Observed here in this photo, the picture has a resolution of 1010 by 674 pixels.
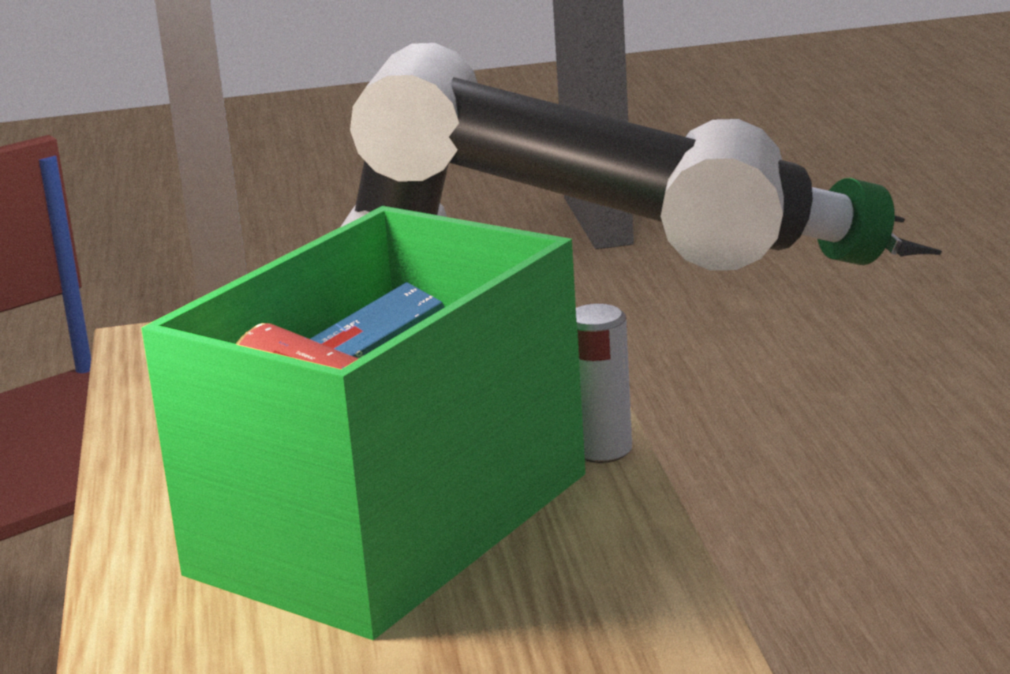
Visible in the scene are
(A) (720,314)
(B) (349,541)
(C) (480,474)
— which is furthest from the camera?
(A) (720,314)

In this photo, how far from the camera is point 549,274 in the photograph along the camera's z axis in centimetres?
149.8

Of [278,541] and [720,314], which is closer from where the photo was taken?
[278,541]

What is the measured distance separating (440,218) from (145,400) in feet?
1.342

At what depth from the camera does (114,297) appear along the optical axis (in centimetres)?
451.9

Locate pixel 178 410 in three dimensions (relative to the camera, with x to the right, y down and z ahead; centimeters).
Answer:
(-25.2, 5.7, 141.5)

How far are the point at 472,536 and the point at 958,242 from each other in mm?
3229

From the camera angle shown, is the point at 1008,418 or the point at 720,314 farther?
the point at 720,314

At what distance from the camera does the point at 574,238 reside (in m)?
4.677

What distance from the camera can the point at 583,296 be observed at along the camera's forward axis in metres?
4.319

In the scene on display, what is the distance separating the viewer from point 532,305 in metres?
1.484

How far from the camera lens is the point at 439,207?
192.3cm

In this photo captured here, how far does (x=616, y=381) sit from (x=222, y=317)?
35.0 centimetres

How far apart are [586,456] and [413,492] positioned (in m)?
0.268

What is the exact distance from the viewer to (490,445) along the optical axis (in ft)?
4.821

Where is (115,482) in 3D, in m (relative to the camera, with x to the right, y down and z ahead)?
(-0.351, 0.131, 1.652)

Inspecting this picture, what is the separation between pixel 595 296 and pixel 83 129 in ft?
7.564

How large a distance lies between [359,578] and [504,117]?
1.837ft

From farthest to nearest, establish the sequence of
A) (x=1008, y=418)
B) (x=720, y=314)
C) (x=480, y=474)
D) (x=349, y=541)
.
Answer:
(x=720, y=314) > (x=1008, y=418) > (x=480, y=474) > (x=349, y=541)

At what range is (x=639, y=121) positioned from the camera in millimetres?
5571

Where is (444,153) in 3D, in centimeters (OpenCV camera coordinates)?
(-5.9, -17.9, 178.3)

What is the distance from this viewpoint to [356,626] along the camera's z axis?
1388 mm

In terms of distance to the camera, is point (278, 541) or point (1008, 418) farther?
point (1008, 418)
